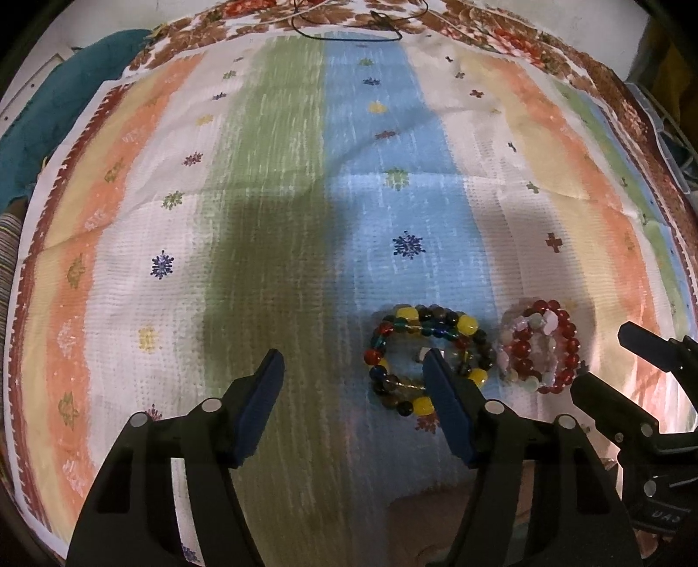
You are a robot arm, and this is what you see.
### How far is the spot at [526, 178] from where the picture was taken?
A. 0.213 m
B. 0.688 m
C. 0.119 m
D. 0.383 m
A

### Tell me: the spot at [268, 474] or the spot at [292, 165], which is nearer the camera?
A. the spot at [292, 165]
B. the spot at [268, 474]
B

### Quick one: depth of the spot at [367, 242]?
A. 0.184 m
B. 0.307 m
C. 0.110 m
A

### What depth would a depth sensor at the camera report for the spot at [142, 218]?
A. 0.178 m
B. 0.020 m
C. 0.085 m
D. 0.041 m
A

